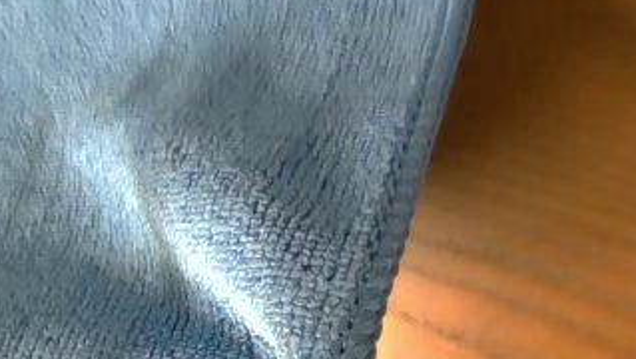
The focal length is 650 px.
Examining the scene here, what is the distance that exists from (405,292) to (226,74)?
6.9 cm

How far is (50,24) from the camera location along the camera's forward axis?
16.7 centimetres

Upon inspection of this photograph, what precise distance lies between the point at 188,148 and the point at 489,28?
2.83 inches

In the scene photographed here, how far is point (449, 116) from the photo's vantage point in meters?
0.147

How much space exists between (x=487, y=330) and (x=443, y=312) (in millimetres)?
12

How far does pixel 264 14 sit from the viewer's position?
0.493ft

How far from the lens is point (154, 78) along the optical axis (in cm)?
15.9

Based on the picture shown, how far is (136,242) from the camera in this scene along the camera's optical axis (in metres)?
0.155

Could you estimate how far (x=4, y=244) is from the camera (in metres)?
0.174

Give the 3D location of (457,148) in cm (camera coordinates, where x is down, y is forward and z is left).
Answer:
(-0.7, 14.9, -3.2)

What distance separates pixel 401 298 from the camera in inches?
6.40

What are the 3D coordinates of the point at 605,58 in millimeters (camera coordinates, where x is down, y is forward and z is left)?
(-25, 136, -61)

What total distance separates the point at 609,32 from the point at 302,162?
70 millimetres

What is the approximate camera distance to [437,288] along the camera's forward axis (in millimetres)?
160

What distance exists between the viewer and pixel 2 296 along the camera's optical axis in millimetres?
169

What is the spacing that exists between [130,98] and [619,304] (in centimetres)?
12.8

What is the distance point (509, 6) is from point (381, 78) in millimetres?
31

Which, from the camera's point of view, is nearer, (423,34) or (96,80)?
(423,34)

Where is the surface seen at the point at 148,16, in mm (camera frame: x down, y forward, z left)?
(-39, 159, 41)

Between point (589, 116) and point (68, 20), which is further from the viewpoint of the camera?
point (68, 20)

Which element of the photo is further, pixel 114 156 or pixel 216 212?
pixel 114 156
